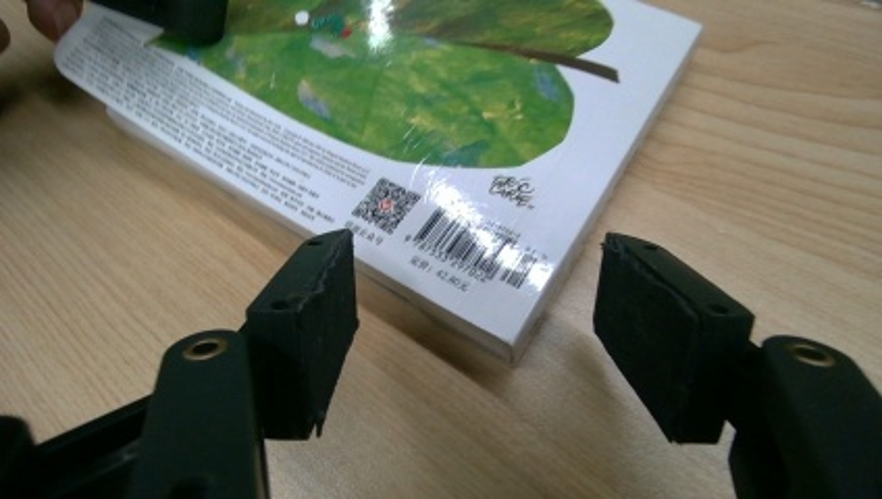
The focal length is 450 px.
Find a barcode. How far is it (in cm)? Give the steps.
Position in the image: (475, 246)
Opposite edges: (427, 222), (528, 272)
Apparent span = √((528 − 427)² + (272 − 222)²) = 113 px
Actual span ≈ 3.0 cm
Distance = focal length × actual span / apparent span = 450 × 3.0 / 113 = 11.9 cm
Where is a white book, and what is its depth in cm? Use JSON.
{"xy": [429, 123], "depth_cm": 13.9}
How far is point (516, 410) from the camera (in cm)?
10.7
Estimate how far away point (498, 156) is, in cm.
13.0
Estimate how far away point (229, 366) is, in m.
0.060
